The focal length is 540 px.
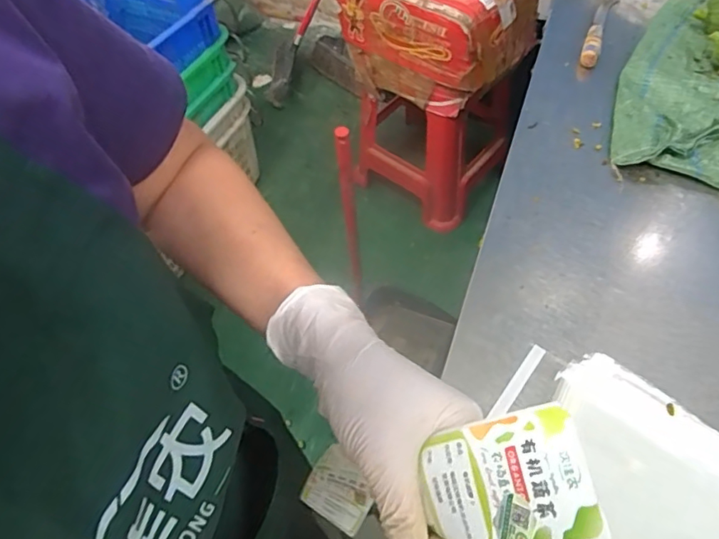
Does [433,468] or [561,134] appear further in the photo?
[561,134]

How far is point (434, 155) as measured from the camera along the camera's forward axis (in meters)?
1.410

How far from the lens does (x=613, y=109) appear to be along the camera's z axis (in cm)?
64.8

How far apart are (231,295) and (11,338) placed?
0.472ft

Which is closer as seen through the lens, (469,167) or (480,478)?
(480,478)

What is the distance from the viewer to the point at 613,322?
49.9 centimetres

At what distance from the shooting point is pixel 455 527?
0.801ft

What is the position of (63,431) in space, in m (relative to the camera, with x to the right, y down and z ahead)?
(-0.112, 0.061, 0.225)

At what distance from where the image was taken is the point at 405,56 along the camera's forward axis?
3.983 feet

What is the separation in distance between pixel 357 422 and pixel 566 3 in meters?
0.790

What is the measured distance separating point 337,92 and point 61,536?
1868 millimetres

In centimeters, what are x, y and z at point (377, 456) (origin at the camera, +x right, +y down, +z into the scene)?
(0.9, 8.4, 24.9)

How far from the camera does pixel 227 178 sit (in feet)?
1.212

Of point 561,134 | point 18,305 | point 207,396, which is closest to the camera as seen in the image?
point 18,305

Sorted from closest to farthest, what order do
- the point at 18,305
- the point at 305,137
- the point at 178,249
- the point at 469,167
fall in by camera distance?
the point at 18,305, the point at 178,249, the point at 469,167, the point at 305,137

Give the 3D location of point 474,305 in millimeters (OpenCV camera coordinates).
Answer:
(115, 35, 522)

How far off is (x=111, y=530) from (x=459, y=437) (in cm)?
15.5

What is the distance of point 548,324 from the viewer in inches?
19.84

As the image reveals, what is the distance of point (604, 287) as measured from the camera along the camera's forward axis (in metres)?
0.519

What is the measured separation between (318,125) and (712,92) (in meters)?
1.356

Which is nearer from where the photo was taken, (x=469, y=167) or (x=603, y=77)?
(x=603, y=77)

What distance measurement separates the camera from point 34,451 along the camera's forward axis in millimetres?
213

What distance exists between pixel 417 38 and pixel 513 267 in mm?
786
